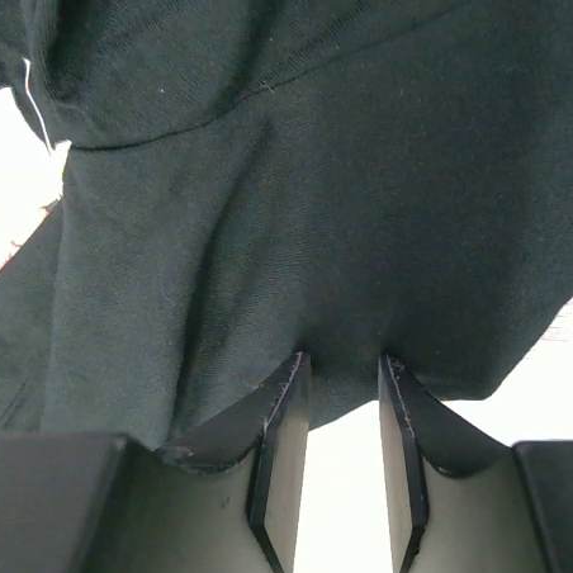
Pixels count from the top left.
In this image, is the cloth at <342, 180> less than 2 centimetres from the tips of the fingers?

no

